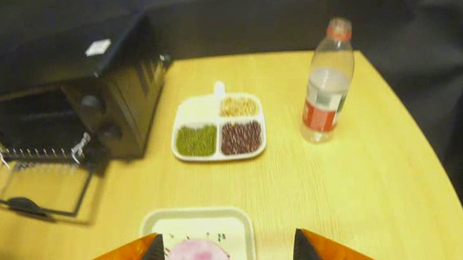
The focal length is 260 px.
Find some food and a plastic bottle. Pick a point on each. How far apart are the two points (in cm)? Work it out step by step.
Food: at (242, 134), depth ≈ 42.1 cm
Plastic bottle: at (332, 66), depth ≈ 29.9 cm
Gap in the image plane ≈ 14.7 cm
Depth gap = 42.1 − 29.9 = 12.2 cm
Distance = √(gap in the image plane² + depth gap²) = √(14.7² + 12.2²) = 19.1 cm
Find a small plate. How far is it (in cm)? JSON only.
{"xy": [221, 223], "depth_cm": 32.4}
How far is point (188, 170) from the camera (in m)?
0.396
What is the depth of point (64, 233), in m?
0.325
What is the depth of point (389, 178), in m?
0.339
